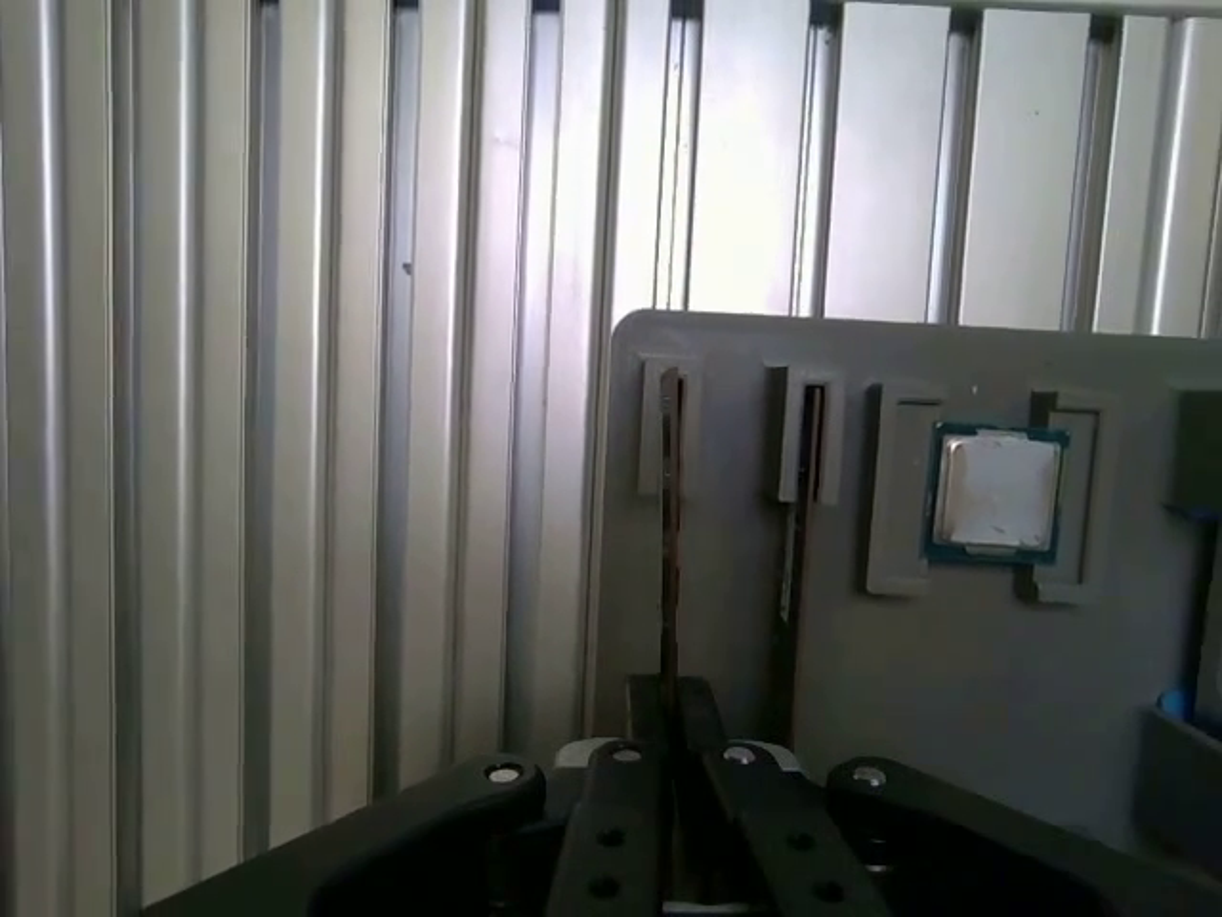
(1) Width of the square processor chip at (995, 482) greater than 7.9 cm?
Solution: no
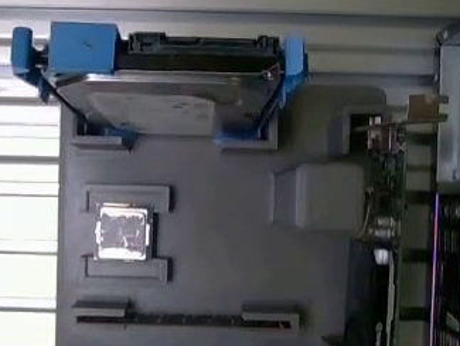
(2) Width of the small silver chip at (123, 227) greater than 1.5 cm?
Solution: yes
